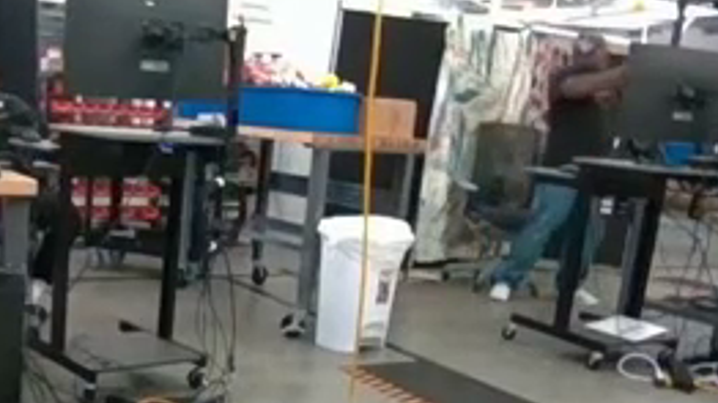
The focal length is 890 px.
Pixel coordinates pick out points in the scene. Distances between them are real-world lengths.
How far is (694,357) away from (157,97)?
297.9cm

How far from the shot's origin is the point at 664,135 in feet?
15.338

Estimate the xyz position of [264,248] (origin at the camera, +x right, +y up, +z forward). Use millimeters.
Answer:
(-620, -302, 5788)

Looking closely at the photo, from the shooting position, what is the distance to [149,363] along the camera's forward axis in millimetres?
3240

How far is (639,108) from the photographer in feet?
15.221

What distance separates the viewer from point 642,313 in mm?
5239

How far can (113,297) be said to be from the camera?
430.4 cm

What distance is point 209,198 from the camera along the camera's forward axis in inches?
142.58

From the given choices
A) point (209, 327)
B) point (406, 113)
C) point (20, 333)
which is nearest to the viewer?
point (20, 333)

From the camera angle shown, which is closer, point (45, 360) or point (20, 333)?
point (20, 333)

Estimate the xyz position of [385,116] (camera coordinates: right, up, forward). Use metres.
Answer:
(0.104, 0.410, 4.646)

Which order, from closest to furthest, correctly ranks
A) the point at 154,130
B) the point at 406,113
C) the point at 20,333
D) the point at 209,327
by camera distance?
the point at 20,333, the point at 154,130, the point at 209,327, the point at 406,113

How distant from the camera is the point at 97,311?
4032mm

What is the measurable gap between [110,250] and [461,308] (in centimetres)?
208.2

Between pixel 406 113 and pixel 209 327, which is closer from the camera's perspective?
pixel 209 327

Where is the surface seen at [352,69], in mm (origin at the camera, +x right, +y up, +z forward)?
(-68, 735, 5317)

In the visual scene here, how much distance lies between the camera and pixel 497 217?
633.4cm

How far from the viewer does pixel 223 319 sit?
14.533 ft

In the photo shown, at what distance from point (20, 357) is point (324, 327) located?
1987mm

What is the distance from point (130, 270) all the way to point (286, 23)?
6.033ft

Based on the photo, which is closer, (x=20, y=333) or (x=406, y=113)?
(x=20, y=333)

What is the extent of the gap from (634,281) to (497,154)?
1496 mm

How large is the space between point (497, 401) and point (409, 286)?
212.1 cm
